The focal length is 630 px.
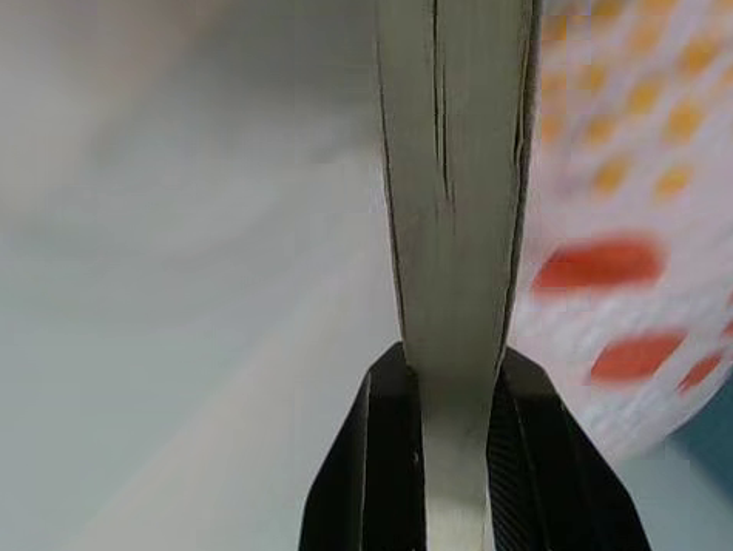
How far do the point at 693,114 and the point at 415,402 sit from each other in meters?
0.23

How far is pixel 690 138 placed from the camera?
26.3 centimetres

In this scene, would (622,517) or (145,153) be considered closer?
(622,517)

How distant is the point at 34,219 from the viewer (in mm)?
227

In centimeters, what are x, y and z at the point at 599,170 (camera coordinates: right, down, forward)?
(10.7, -4.8, 28.5)

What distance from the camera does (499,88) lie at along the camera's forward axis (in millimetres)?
70

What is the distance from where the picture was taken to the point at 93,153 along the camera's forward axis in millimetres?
222

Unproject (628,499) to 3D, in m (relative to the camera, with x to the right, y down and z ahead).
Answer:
(0.030, 0.026, 0.071)

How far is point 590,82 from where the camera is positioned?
0.27 meters

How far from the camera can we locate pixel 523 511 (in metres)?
0.07

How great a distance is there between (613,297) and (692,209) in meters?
0.06

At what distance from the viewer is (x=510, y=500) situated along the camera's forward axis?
0.08 metres

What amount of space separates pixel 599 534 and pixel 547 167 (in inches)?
9.89

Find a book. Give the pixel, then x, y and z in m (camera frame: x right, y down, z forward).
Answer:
(460, 148), at (0.011, -0.015, 0.074)

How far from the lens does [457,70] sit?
71 mm

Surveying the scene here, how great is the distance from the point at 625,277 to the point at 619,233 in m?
0.03

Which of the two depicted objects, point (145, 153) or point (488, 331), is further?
point (145, 153)
